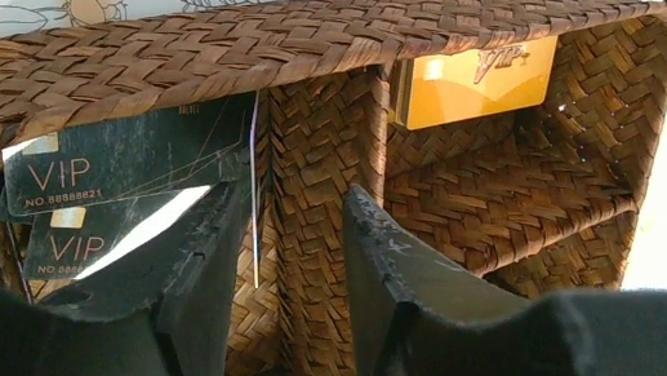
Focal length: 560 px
**With x set to the gold piece marked VIP @ (476,80)'s center column, would img[:, :x] contain the divider @ (294,198)'s center? Format: JSON**
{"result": "yes"}

**If an outpainting tool extended the scene outward past the divider @ (294,198), away from the gold piece marked VIP @ (476,80), which border would grow, right or left? Format: JSON**
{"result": "left"}

**If detections are sorted by top-left-origin y in ascending order, which comes first, the gold piece marked VIP @ (476,80) or the divider @ (294,198)? Format: JSON**
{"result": "the gold piece marked VIP"}

**Turn the image a quarter turn anticlockwise: which of the divider @ (294,198) or the gold piece marked VIP @ (476,80) is then nearer the right-hand edge? Format: JSON**
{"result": "the divider"}

